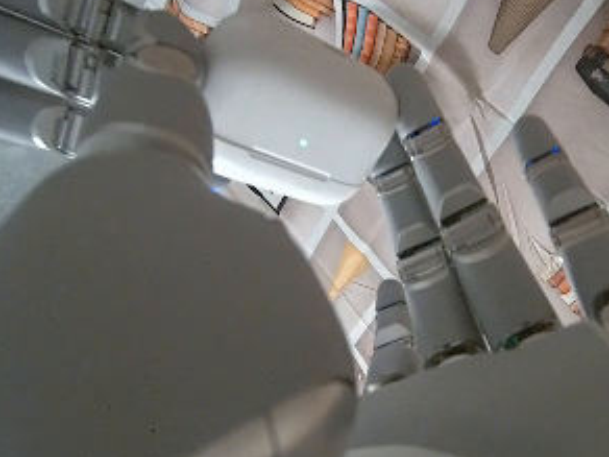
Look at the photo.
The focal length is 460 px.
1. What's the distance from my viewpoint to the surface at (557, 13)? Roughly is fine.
It's about 51 centimeters away.
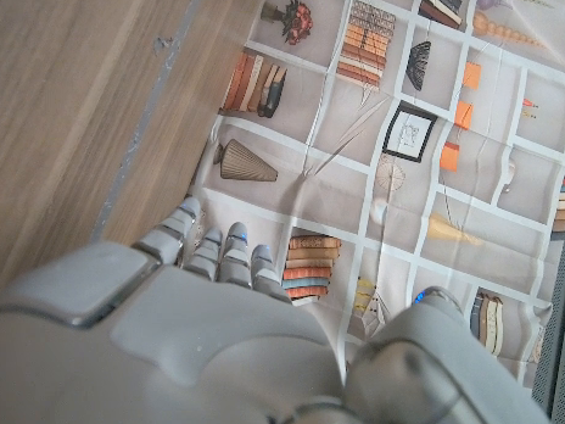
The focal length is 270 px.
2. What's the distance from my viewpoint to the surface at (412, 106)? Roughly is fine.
It's about 63 centimeters away.
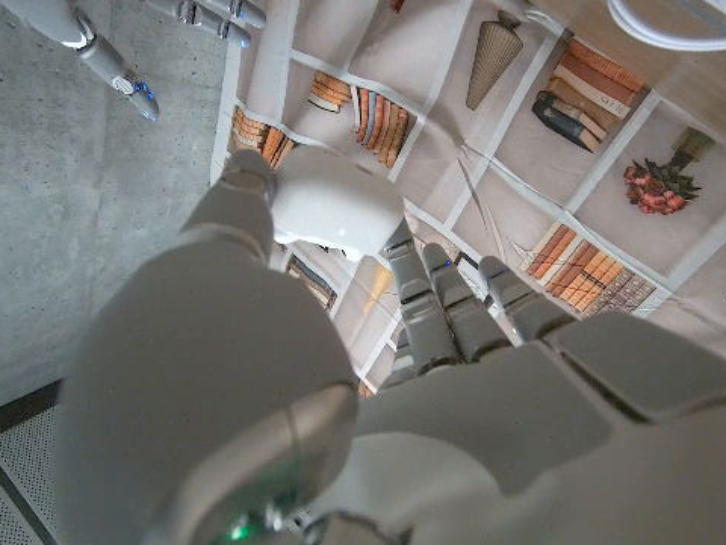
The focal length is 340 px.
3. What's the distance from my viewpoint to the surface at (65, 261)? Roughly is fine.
It's about 100 centimeters away.
